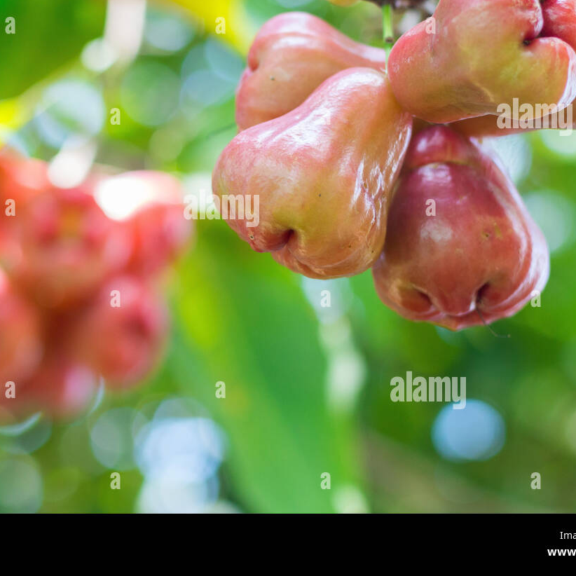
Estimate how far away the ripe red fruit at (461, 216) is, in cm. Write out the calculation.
Edges: (450, 128), (450, 329)
Real size: about 5.2 cm
Apparent size = 329 - 128 = 201 px
Focal length: about 2160 px
Distance from the camera = focal length * real size / apparent size = 2160 * 5.2 / 201 = 55.9 cm
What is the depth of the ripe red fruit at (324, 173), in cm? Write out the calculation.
Edges: (344, 69), (343, 277)
Real size: about 5.2 cm
Apparent size = sqrt((344 - 343)^2 + (277 - 69)^2) = 208 px
Distance from the camera = focal length * real size / apparent size = 2160 * 5.2 / 208 = 54.0 cm
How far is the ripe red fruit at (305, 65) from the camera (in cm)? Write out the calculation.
Edges: (235, 118), (386, 53)
Real size: about 4.3 cm
Apparent size = sqrt((386 - 235)^2 + (118 - 53)^2) = 164 px
Distance from the camera = focal length * real size / apparent size = 2160 * 4.3 / 164 = 56.6 cm
